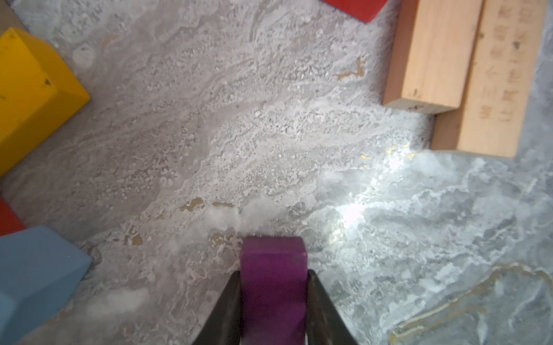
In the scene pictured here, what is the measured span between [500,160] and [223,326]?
5.49 inches

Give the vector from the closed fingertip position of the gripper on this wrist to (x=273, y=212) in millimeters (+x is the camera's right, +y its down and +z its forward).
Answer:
(-1, -31, 0)

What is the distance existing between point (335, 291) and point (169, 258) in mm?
85

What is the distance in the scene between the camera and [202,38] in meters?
0.090

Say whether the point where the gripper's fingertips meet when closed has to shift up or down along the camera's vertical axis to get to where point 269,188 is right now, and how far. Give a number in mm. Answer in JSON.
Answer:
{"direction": "up", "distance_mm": 42}

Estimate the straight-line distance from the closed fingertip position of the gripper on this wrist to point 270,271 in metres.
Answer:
0.017

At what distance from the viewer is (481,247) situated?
3.81 inches

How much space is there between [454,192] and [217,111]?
0.120 m

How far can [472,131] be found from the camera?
0.257 ft

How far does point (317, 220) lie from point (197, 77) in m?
0.086

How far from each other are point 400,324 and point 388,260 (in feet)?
0.108

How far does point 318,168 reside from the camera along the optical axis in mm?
94

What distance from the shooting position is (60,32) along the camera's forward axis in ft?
0.294

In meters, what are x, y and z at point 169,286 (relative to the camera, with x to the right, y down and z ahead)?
(-0.053, 0.056, 0.098)

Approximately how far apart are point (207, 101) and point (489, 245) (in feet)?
0.505

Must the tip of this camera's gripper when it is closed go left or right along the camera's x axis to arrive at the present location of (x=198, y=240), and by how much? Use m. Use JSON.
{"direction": "left", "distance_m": 0.038}

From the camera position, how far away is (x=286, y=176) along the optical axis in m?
0.094

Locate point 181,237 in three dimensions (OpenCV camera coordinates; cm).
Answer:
(-4.6, 3.2, 9.7)

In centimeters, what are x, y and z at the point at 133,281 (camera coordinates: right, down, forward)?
(-7.1, 5.3, 9.8)

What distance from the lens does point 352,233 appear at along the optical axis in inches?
3.79

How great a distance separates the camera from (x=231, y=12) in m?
0.089

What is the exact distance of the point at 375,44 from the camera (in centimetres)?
9.0
